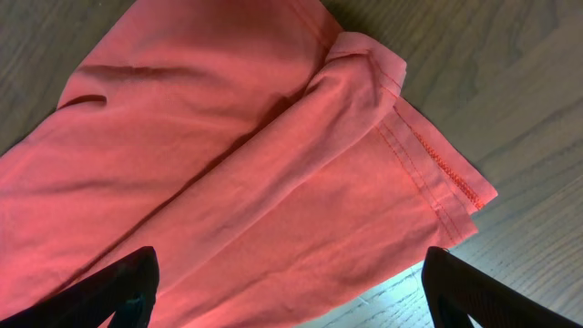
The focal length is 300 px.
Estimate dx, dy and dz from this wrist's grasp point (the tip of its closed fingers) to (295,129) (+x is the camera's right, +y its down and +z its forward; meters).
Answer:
(0.005, -0.060, 0.131)

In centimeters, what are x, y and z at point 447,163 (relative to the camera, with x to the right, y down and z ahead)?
(11.9, 0.1, 22.0)

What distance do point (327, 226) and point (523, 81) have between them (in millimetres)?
174

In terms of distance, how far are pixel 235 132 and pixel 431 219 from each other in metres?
0.17

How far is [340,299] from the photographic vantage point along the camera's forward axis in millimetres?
253

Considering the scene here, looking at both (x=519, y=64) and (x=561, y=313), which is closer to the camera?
(x=519, y=64)

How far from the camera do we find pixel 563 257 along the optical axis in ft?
0.74

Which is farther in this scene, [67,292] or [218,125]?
[218,125]

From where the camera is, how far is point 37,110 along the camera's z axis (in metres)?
0.24

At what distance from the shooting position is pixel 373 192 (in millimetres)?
230

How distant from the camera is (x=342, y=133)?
0.22 meters

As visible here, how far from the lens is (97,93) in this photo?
23.4 cm

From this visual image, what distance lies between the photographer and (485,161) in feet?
0.71

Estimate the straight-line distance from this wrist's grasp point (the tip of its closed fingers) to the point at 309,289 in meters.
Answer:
0.18

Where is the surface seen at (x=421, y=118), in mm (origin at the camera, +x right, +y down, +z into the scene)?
(97, -32, 215)

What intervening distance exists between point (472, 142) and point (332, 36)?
0.420 ft

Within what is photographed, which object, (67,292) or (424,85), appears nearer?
(67,292)

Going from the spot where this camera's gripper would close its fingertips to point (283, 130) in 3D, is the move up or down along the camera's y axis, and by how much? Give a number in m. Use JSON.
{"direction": "up", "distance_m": 0.059}

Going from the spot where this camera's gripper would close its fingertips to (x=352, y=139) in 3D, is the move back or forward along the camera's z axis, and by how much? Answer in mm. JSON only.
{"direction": "forward", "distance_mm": 128}

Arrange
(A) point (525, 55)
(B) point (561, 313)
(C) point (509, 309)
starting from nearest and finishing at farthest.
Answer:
1. (C) point (509, 309)
2. (A) point (525, 55)
3. (B) point (561, 313)

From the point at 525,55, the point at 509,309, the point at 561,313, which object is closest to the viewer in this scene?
the point at 509,309

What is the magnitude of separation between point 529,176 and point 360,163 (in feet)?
0.41

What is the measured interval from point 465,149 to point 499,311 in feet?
0.58

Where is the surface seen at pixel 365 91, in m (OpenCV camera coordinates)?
(0.056, -0.052, 0.215)

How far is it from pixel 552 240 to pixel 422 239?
0.10 meters

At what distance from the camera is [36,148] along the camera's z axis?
249mm

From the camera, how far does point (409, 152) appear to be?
0.22 metres
